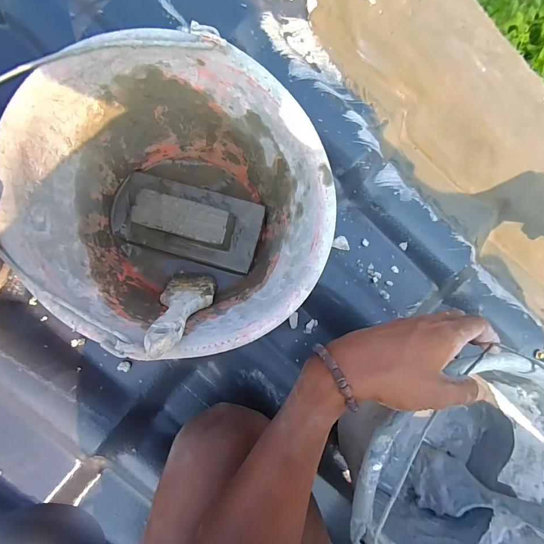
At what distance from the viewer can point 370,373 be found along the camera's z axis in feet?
0.763

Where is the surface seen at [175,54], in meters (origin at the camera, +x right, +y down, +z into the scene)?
(-0.075, -0.168, 0.248)

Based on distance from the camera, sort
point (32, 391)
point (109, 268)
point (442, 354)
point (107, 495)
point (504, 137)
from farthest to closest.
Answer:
1. point (504, 137)
2. point (107, 495)
3. point (32, 391)
4. point (109, 268)
5. point (442, 354)

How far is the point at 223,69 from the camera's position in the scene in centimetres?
25.4

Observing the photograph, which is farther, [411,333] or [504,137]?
[504,137]

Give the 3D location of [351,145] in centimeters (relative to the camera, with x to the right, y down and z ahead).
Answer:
(10.6, -16.8, 43.1)

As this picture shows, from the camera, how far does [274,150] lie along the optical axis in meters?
0.298

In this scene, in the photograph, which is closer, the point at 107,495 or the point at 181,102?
the point at 181,102

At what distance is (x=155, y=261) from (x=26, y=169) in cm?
15.4

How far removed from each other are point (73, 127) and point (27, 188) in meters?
0.066

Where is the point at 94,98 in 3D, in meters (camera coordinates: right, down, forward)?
(-0.145, -0.142, 0.262)

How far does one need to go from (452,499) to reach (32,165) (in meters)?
0.555

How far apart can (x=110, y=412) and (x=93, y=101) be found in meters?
0.334

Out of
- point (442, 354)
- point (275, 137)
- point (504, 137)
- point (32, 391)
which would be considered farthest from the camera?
point (504, 137)

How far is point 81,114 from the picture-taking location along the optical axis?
0.264m

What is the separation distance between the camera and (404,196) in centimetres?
45.8

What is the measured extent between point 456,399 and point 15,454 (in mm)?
477

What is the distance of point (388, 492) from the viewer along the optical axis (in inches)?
16.60

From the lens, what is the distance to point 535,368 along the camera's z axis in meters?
0.303

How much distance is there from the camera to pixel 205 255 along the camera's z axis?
360 mm

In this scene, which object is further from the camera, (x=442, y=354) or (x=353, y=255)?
(x=353, y=255)

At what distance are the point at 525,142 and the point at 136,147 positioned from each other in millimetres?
516

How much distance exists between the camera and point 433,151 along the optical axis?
1.585 feet
